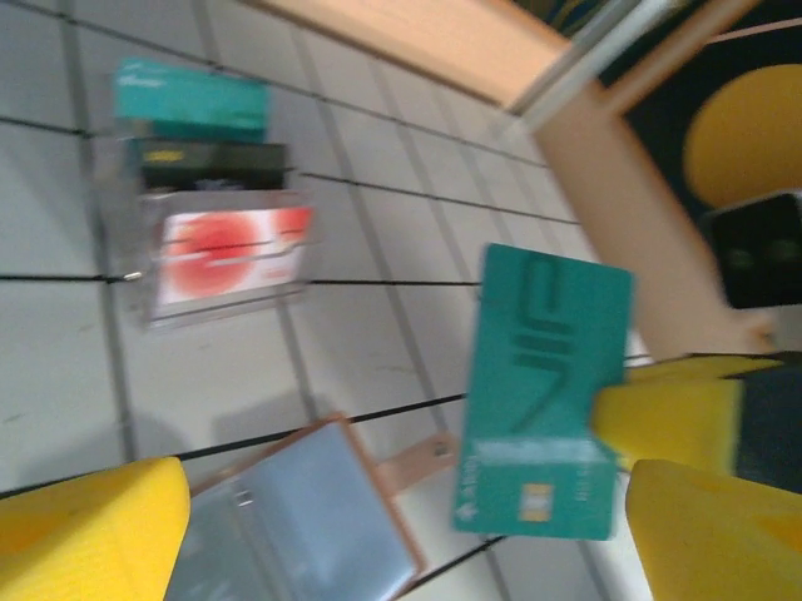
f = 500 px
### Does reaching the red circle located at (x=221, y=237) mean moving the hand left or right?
left

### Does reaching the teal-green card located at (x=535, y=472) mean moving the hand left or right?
right

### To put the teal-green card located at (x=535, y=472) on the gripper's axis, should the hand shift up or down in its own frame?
down

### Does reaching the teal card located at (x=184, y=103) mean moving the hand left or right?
left

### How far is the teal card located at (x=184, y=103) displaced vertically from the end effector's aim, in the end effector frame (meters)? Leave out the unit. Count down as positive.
-0.051

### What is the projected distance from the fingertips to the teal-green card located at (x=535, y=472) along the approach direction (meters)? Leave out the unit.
0.041

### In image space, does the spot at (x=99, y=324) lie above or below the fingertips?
above

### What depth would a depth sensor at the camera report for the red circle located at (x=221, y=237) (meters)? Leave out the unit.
0.265

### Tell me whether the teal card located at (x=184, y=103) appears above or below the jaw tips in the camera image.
above

